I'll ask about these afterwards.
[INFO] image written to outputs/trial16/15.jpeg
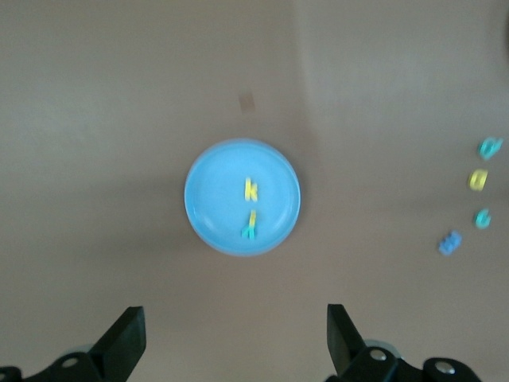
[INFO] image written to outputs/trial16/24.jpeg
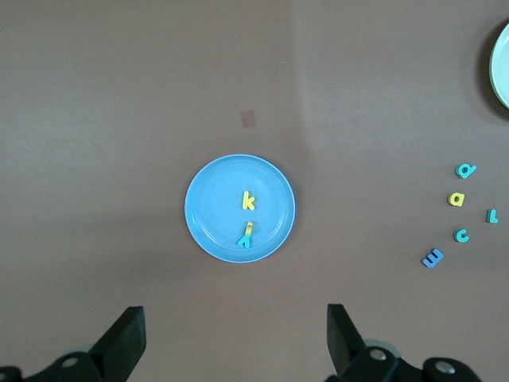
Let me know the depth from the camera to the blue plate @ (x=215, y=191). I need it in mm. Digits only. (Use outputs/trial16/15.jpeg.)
544
